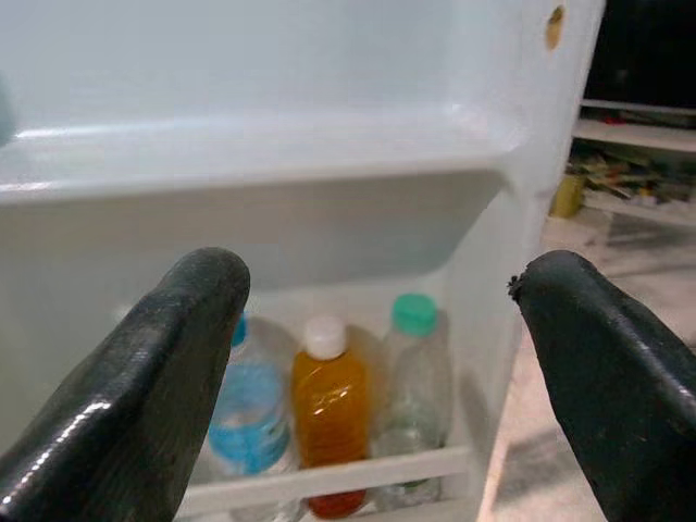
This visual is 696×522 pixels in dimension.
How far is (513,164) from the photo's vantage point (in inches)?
8.84

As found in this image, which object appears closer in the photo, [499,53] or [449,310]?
[499,53]

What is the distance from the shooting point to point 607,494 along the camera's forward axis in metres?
0.071

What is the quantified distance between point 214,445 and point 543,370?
28.3 cm

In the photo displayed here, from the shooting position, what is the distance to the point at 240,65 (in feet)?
0.769

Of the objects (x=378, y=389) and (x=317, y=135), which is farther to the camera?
(x=378, y=389)

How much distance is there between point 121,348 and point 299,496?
0.311 meters

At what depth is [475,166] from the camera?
0.226m

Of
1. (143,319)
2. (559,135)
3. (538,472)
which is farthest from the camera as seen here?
(538,472)

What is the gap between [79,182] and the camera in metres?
0.194

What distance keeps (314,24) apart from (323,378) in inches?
9.00

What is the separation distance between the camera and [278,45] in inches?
9.14

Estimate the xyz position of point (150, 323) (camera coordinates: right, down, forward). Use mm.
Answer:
(-30, 10, 67)

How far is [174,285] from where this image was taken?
0.078 metres

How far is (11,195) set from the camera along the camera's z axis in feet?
0.628

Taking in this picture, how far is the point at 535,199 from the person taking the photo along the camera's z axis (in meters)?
0.226

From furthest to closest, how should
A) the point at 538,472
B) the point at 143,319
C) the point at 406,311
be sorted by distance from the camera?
1. the point at 538,472
2. the point at 406,311
3. the point at 143,319

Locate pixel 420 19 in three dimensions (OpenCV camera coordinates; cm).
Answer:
(4.1, -13.0, 23.4)

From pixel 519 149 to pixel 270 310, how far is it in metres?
0.207

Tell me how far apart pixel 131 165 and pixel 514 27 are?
0.642 ft

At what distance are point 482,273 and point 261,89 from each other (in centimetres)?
17.4

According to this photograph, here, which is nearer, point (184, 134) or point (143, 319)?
point (143, 319)

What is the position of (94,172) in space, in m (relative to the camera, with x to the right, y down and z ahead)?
(-0.117, -0.040, 0.201)
